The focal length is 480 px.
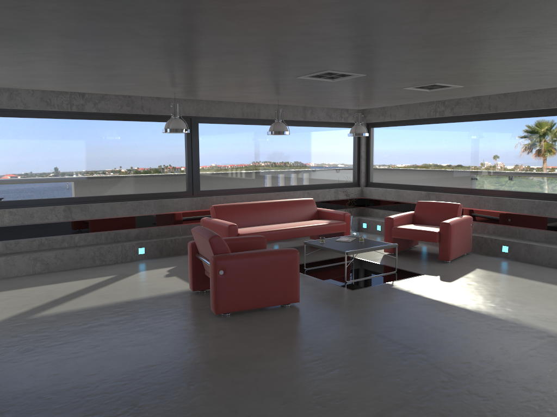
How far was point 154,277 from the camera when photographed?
22.9 ft

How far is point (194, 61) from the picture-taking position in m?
4.53

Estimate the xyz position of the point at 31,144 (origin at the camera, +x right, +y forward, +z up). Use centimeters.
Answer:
(-383, 747, 99)

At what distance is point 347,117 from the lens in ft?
35.6

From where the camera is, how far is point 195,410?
3.35 meters

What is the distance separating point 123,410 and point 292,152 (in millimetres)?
7538

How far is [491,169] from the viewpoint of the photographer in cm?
878

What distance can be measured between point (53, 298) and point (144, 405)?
315 cm

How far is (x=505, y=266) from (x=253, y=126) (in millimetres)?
5251

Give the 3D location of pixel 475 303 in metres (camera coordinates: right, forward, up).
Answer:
(2.31, 5.68, -1.12)

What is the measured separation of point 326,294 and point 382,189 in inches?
206

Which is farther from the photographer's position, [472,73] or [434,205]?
[434,205]

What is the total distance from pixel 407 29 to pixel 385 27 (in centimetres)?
18

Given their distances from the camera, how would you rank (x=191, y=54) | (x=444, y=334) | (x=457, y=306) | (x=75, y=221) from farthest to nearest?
(x=75, y=221) > (x=457, y=306) > (x=444, y=334) > (x=191, y=54)

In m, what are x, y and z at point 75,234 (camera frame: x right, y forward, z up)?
(-3.28, 7.82, -0.42)

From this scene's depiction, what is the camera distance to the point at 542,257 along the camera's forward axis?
757cm

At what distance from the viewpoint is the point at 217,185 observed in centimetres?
934

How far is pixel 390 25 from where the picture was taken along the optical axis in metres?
3.32

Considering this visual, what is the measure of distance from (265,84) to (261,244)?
2.08m

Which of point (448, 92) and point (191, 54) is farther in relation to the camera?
point (448, 92)

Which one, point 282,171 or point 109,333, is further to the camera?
point 282,171

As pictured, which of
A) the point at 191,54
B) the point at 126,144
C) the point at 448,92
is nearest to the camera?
the point at 191,54

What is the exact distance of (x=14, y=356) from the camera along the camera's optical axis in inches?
168
